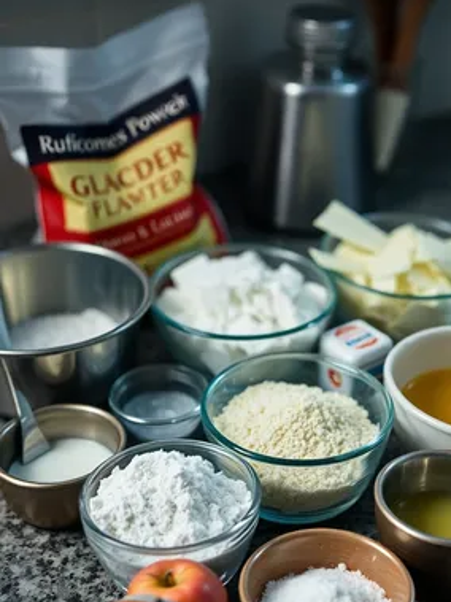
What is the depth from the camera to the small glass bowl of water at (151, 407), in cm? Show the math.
Opposite edges: (108, 401), (202, 401)
Physical span across the view: about 9.8 cm
Span in pixels = 202 - 108 = 94 px
Focal length: about 950 px
Distance from the camera = focal length * physical span / span in pixels = 950 * 9.8 / 94 = 99.0 cm
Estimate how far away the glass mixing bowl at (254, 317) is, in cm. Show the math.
Opposite edges: (152, 307), (335, 307)
Physical span across the view: about 19.2 cm
Span in pixels = 335 - 152 = 183 px
Distance from the camera = focal length * physical span / span in pixels = 950 * 19.2 / 183 = 99.7 cm
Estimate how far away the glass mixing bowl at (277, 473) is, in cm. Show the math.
Opposite edges: (201, 417), (393, 417)
Physical span across the view: about 17.1 cm
Span in pixels = 393 - 201 = 192 px
Distance from the camera = focal length * physical span / span in pixels = 950 * 17.1 / 192 = 84.6 cm
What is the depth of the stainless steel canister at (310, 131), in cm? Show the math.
Opposite edges: (325, 4), (303, 232)
Physical span across the view: about 30.4 cm
Span in pixels = sqrt((325 - 303)^2 + (232 - 4)^2) = 229 px
Distance from the camera = focal length * physical span / span in pixels = 950 * 30.4 / 229 = 126.1 cm
